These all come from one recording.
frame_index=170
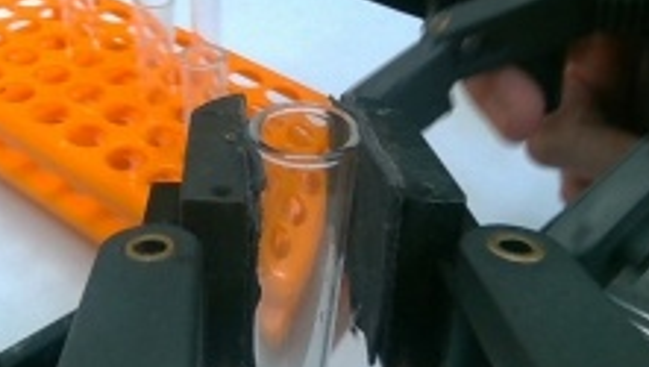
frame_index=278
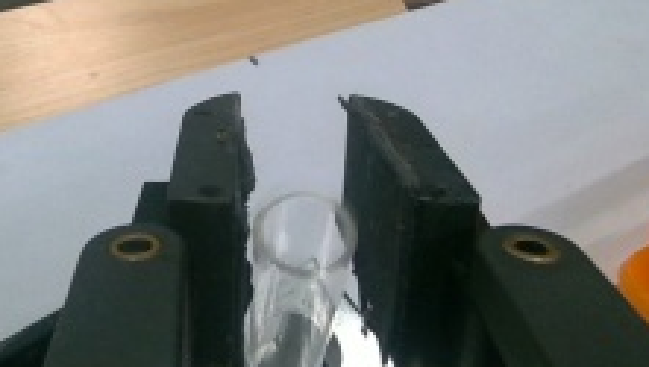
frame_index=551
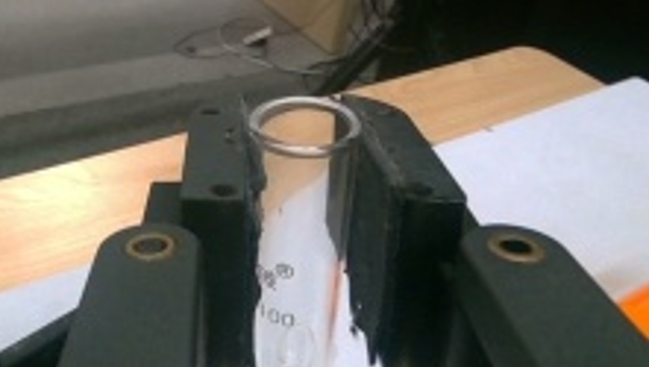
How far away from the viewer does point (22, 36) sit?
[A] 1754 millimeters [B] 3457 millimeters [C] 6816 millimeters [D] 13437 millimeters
A
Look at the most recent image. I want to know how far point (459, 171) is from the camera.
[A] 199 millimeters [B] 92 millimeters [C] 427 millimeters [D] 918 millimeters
C
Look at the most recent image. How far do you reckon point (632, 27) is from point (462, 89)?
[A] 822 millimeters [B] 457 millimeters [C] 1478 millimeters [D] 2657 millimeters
A
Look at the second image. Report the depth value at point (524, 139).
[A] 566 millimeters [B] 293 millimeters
B
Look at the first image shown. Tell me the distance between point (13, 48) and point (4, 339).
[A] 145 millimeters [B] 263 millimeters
A
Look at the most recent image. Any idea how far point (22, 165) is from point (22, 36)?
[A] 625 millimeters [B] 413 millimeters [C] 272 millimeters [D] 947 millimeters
A
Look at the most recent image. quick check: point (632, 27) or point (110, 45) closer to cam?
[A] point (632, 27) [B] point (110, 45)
A
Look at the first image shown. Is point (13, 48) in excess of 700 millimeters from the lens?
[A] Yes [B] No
B
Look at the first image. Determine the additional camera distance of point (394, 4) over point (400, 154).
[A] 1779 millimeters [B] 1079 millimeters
B
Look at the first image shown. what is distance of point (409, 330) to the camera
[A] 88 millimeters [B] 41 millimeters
A
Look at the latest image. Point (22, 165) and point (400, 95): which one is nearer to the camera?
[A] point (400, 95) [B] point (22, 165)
A
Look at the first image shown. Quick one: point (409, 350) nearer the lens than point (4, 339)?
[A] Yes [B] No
A
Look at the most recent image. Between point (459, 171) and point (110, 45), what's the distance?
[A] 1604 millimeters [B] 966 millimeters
A
